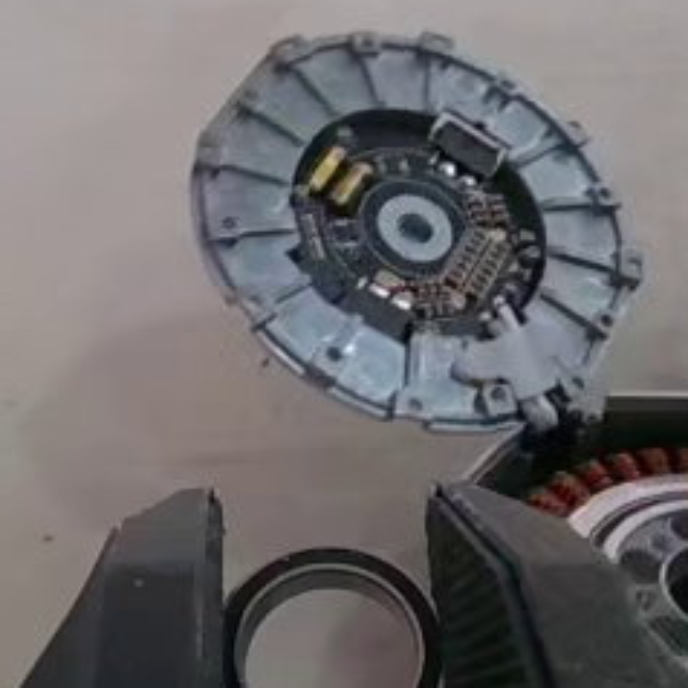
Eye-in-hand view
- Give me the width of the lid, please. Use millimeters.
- My estimate is 71 mm.
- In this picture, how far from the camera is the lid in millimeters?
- Roughly 186 mm.
